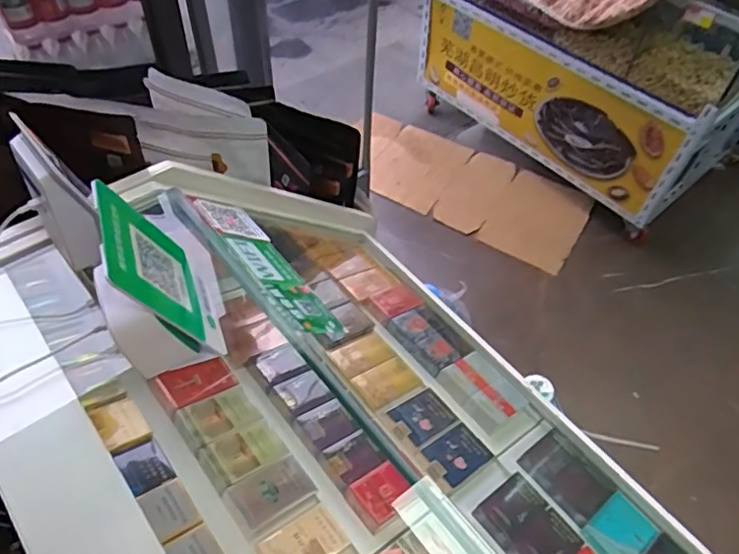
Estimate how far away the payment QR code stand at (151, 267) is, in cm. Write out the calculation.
Opposite edges: (96, 179), (152, 376)
True span ≈ 17.9 cm
Apparent span = √((152 - 96)² + (376 - 179)²) = 205 px
Focal length ≈ 580 px
Distance from the camera = focal length · true span / apparent span = 580 · 17.9 / 205 = 50.6 cm
